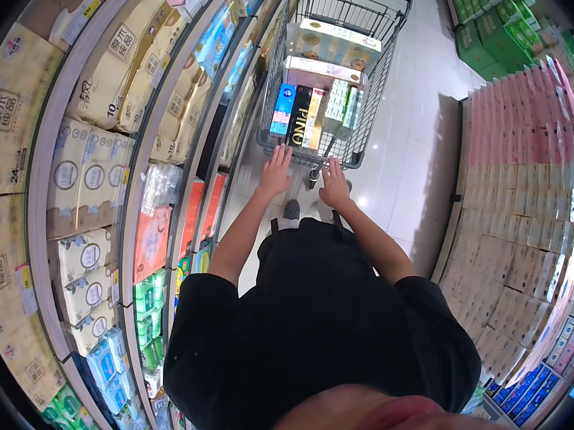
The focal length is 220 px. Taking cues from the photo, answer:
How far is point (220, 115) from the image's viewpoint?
0.96m

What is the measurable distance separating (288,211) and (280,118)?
25.83 inches

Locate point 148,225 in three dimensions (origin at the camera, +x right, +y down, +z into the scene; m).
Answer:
(-0.452, 0.036, 0.620)

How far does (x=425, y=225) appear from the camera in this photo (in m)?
1.46

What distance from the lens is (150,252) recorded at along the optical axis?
0.66 meters

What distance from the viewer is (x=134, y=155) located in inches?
16.67

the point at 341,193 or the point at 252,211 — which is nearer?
the point at 252,211

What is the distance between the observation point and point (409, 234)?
4.929ft

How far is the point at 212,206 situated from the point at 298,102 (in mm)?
707

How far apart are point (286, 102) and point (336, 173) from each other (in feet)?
1.51

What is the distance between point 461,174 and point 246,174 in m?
1.63

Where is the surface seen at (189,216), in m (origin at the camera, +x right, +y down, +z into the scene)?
(-0.439, 0.009, 0.930)

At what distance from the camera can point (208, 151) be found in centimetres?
97.1

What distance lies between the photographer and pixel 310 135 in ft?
2.92

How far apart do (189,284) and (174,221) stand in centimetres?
52.2

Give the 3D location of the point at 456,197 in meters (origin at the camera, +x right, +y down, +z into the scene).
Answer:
(1.318, -0.129, 1.342)

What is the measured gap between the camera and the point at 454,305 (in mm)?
1104

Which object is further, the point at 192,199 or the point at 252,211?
the point at 192,199

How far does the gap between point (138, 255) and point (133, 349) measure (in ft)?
1.07

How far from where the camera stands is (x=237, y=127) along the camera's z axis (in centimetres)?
114.0

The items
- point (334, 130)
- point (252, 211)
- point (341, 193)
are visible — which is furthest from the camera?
point (334, 130)

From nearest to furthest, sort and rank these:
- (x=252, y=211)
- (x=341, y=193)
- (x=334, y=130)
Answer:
(x=252, y=211), (x=341, y=193), (x=334, y=130)
